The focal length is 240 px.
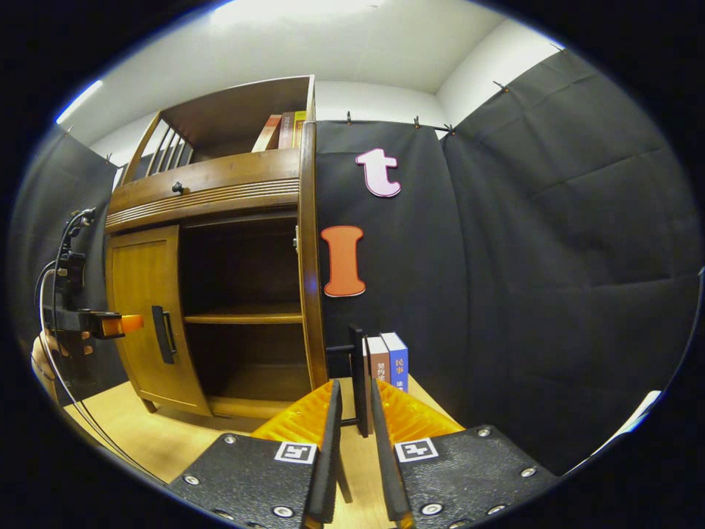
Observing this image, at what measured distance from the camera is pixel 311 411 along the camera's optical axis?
89 mm

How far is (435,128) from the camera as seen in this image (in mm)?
1160

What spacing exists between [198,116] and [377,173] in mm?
889

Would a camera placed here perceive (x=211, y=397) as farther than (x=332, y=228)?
No

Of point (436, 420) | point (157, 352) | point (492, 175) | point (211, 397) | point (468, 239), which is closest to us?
point (436, 420)

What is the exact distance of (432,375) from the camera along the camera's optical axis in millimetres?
935

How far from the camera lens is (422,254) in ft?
3.317

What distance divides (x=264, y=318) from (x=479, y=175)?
111.1 centimetres

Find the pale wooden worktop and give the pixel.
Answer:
(168, 441)

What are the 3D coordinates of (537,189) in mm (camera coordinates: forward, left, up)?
(625, -689, 321)

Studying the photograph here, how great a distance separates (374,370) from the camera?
46.7cm

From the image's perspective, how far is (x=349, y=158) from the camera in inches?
41.56

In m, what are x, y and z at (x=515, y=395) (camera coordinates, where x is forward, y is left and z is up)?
(0.612, -0.649, -0.575)

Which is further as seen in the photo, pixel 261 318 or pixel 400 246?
pixel 400 246

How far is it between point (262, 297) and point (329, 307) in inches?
11.15

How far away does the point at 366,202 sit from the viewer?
102.8cm

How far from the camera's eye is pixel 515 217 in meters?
0.751

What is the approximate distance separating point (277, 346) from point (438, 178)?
1.163 meters
